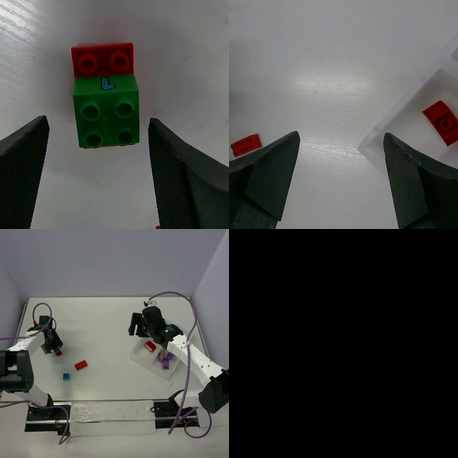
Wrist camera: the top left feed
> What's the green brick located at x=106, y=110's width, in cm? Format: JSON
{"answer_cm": 3.0}
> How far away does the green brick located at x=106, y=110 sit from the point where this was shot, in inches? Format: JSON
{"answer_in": 5.5}
